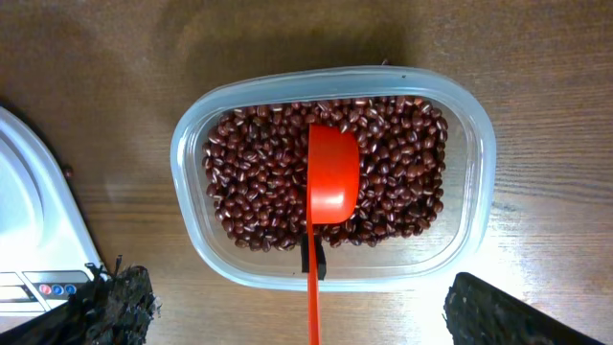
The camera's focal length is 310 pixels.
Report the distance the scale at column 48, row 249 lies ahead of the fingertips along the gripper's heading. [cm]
14.2 cm

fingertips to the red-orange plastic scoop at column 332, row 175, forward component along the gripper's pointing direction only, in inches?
3.1 in

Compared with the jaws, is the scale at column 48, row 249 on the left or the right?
left

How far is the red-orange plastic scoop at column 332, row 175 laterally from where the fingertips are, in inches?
0.6 in right

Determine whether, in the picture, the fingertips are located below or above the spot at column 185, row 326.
above

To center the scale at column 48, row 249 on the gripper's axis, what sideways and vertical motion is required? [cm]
22.3 cm left, 10.1 cm down

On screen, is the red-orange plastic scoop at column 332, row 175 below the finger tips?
no

